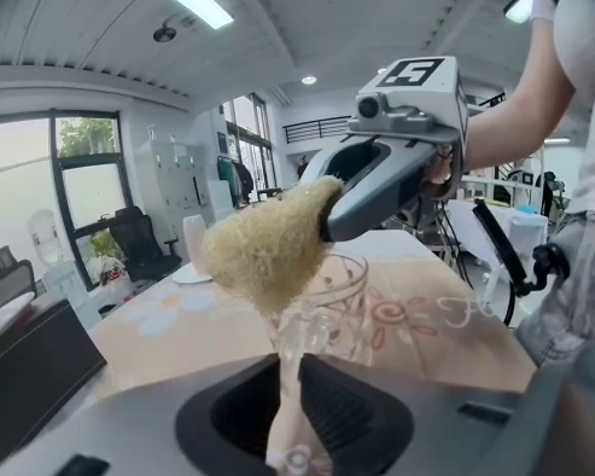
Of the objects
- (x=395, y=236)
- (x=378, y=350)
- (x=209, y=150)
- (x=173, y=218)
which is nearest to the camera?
(x=378, y=350)

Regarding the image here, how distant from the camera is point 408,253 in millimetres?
354

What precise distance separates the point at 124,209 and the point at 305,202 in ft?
7.94

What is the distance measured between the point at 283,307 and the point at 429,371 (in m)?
0.14

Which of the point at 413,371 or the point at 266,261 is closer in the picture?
the point at 266,261

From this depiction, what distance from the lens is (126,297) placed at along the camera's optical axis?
1353mm

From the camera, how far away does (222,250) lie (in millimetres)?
75

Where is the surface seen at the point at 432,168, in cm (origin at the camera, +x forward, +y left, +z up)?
(13.1, -11.2, 6.1)

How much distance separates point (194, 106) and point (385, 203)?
3711 mm

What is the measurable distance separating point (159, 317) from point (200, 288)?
93 millimetres

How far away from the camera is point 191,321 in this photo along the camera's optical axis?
208 millimetres

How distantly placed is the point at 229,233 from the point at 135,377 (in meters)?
0.20

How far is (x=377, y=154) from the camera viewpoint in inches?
5.37

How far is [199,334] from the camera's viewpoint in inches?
7.30

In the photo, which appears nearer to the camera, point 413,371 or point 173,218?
point 413,371

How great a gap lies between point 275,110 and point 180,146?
3740mm

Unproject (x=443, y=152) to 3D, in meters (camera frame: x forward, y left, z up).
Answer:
(0.116, -0.112, 0.069)

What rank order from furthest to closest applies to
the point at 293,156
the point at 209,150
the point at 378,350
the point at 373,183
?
the point at 293,156 → the point at 209,150 → the point at 378,350 → the point at 373,183

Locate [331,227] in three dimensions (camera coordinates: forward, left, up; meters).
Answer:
(0.101, -0.019, 0.006)

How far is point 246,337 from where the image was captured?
0.18m

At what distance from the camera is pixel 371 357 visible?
13.7 cm

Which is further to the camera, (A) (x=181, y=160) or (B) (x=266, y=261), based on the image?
(A) (x=181, y=160)

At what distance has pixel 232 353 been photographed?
6.13 inches
